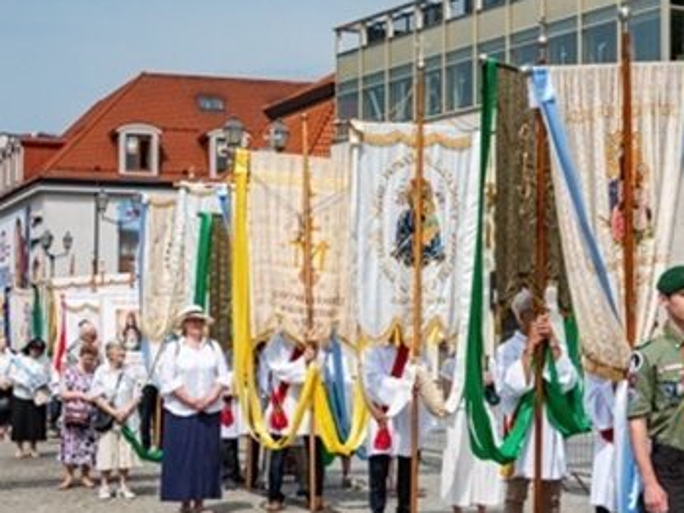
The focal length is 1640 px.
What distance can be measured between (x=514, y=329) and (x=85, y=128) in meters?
63.3

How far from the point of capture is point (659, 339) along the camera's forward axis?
7.65m

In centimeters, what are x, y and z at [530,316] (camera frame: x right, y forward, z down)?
(126, 1094, 40)

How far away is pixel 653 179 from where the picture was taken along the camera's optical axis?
9.96m

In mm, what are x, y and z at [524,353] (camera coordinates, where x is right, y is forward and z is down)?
(1250, 11179, 666)

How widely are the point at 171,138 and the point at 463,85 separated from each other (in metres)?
30.6

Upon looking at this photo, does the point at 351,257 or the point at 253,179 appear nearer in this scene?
the point at 351,257

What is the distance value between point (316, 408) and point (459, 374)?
10.4ft

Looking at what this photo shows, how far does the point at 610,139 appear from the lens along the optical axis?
10119 millimetres

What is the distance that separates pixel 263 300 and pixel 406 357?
2.71m

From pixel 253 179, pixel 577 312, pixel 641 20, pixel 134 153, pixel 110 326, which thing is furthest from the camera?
pixel 134 153

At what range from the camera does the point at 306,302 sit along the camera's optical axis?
16026mm

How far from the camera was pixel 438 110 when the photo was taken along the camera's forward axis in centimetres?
4409

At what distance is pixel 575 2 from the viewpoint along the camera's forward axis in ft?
128

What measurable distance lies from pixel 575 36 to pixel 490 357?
27.7 meters

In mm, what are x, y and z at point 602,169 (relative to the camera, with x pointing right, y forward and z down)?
(1621, 10120, -544)

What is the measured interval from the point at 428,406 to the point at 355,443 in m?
0.95

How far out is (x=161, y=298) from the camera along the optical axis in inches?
782

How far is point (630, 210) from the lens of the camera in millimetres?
9828

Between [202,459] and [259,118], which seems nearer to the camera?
[202,459]

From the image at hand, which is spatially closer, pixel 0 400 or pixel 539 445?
pixel 539 445

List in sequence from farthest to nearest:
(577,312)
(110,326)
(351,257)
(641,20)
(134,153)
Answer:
(134,153) > (641,20) > (110,326) > (351,257) > (577,312)

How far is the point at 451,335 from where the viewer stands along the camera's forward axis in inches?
526
